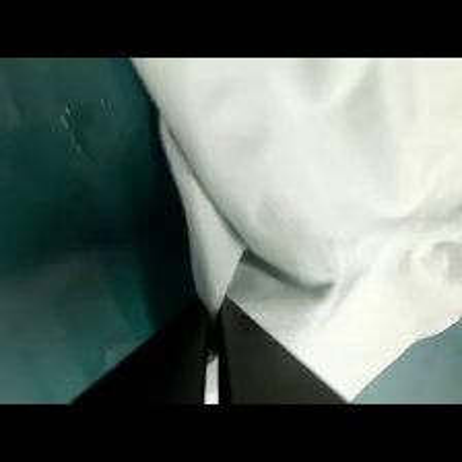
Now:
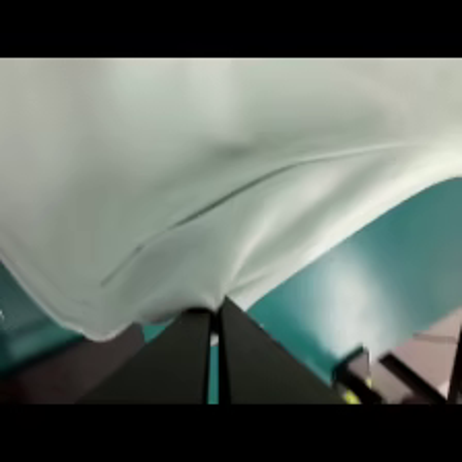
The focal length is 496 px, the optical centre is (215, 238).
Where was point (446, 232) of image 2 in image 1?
out of view
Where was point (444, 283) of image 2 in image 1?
out of view
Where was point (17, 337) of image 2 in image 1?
out of view
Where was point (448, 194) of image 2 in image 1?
out of view
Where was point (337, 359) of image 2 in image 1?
out of view
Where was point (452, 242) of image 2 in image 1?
out of view
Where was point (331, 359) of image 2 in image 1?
out of view
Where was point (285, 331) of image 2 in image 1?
out of view
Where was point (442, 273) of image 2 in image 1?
out of view
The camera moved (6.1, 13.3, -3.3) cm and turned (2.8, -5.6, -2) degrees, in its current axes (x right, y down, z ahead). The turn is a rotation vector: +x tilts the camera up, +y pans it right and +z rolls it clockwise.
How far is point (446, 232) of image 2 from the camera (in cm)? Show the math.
Match in image 1: out of view, so can't triangulate
Estimated depth ~ 46.5 cm
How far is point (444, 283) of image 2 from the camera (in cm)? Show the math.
Match in image 1: out of view, so can't triangulate
Estimated depth ~ 49.5 cm
